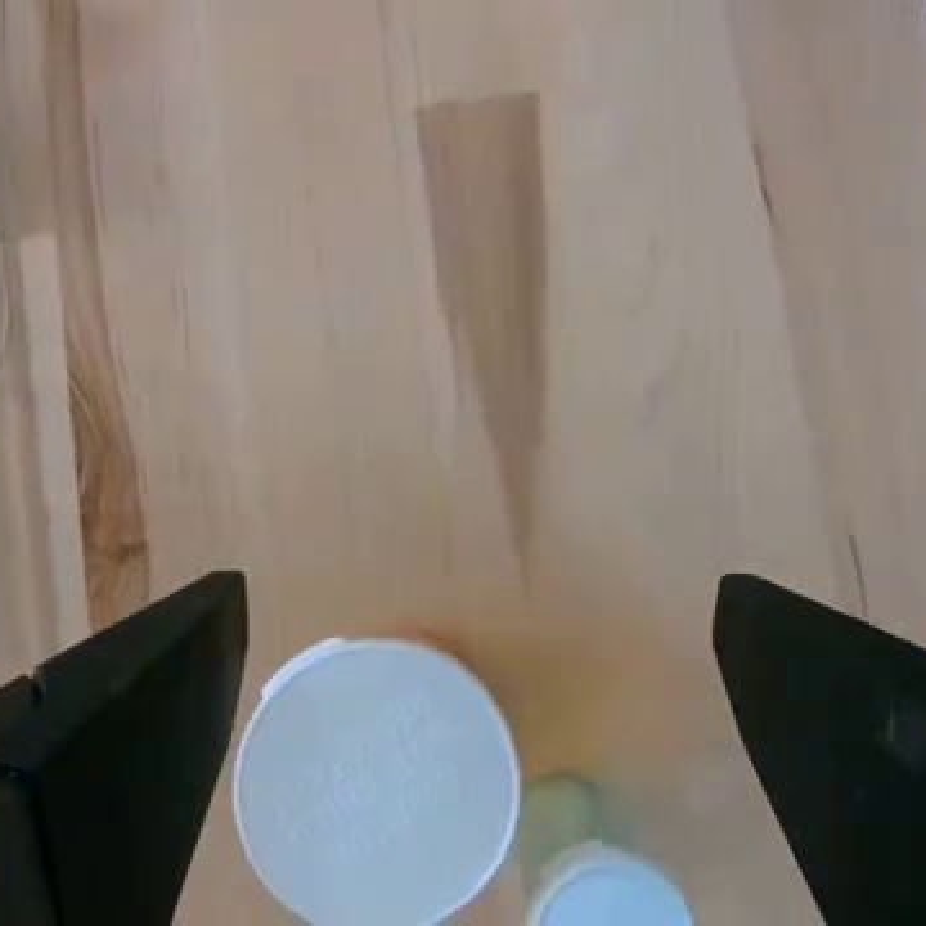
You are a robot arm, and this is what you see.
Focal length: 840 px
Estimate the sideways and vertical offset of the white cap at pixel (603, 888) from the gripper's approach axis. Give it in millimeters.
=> The gripper should go 28 millimeters to the right and 87 millimeters down.
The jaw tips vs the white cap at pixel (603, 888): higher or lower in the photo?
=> In the photo, the jaw tips appear higher than the white cap at pixel (603, 888).
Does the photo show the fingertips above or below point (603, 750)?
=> The fingertips appear above point (603, 750) in the photo.
